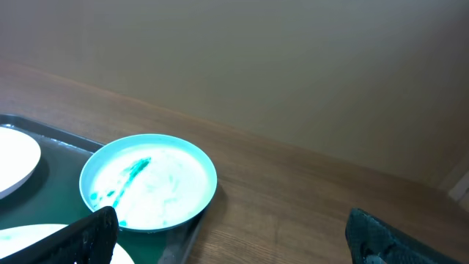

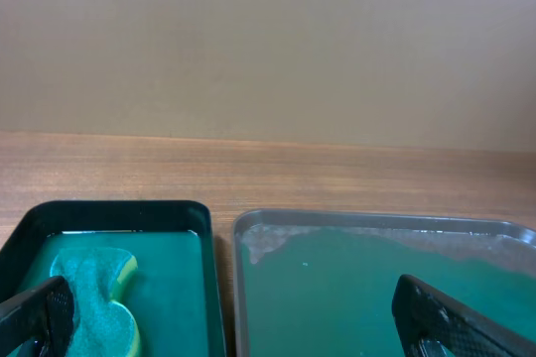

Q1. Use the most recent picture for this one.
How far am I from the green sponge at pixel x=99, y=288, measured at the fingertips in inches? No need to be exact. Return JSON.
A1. {"result_in": 8}

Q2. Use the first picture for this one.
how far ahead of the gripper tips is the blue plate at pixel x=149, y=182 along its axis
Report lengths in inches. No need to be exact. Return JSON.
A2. {"result_in": 8}

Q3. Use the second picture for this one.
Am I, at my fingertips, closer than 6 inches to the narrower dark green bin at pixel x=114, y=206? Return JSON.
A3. {"result": false}

